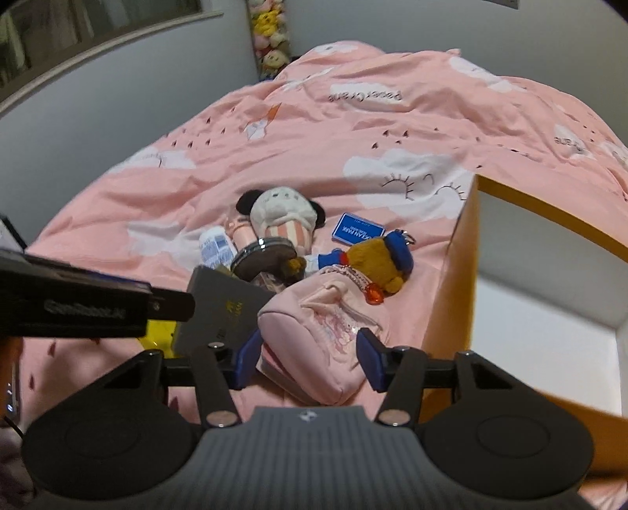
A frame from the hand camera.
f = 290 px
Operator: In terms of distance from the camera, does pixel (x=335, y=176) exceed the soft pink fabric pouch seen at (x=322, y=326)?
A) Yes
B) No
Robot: A)
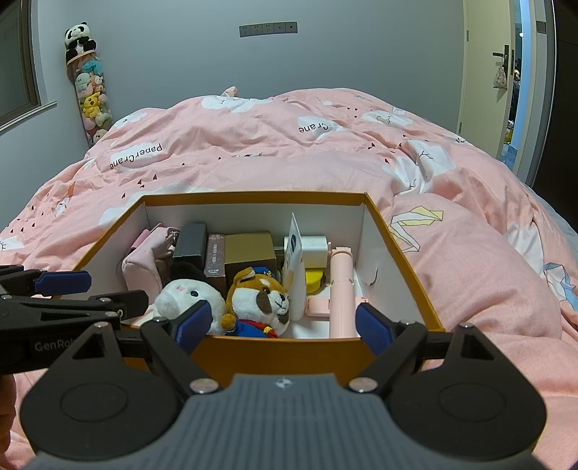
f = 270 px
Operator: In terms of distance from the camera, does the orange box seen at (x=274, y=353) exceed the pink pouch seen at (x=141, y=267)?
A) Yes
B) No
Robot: B)
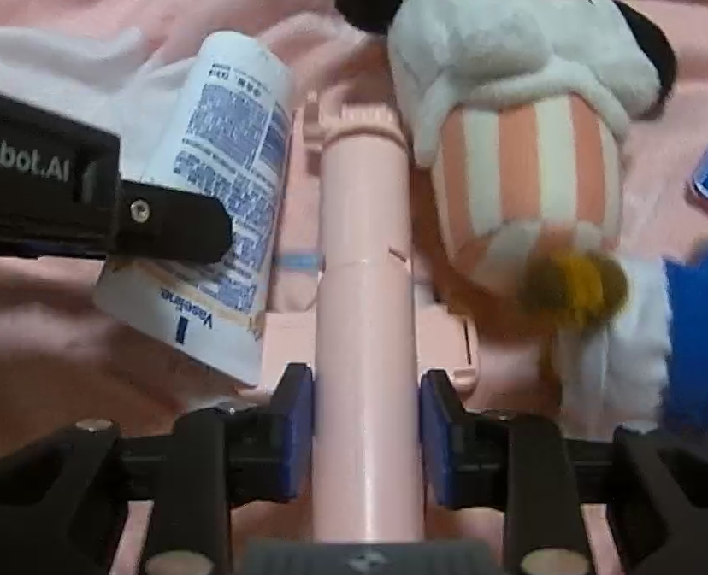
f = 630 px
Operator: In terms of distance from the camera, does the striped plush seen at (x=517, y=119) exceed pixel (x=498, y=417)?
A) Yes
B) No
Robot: A)
